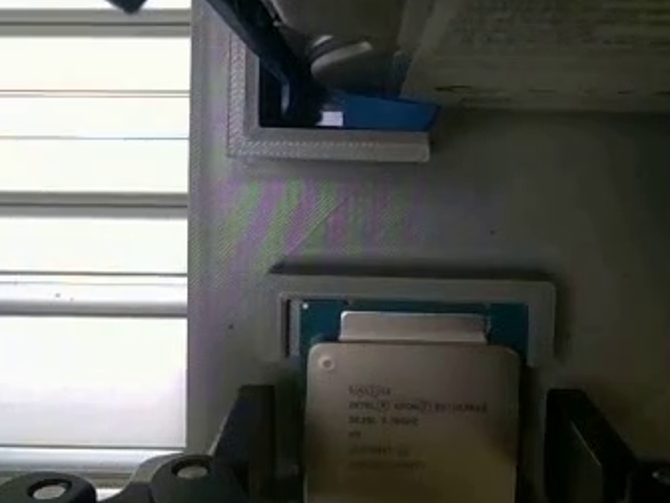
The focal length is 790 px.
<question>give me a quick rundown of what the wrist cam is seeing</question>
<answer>A processor with a metal lid and a blue-green board edge sits at a grey frame on a grey surface, with black gripper parts along the bottom edge. Above it there's a raised grey corner piece with something blue and black by it, and a large greyish object at the top right. The left side is a bright white area crossed by horizontal grey bands.</answer>
<question>What's the depth of the spot at 264,68 in this frame? Use millimeters.</question>
<answer>Roughly 126 mm.</answer>
<question>Between the spot at 46,466 and the cpu @ 409,434, which is further from where the shot was taken?</question>
<answer>The spot at 46,466.</answer>
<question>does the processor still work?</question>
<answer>can't tell from a photo</answer>
<question>Find which of the spot at 341,28 and the spot at 118,200 lies farther from the camera.</question>
<answer>The spot at 118,200.</answer>
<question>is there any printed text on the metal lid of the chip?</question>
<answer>yes, a few lines of it</answer>
